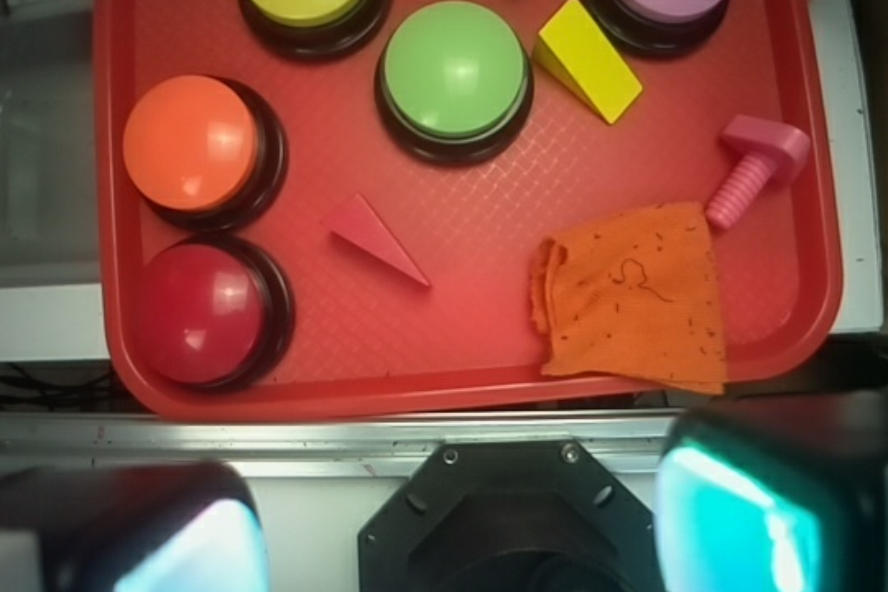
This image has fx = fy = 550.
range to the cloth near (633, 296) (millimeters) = 275
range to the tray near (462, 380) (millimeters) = 291
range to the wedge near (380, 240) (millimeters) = 276
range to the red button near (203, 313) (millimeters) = 261
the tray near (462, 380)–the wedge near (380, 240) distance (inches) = 3
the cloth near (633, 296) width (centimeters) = 10
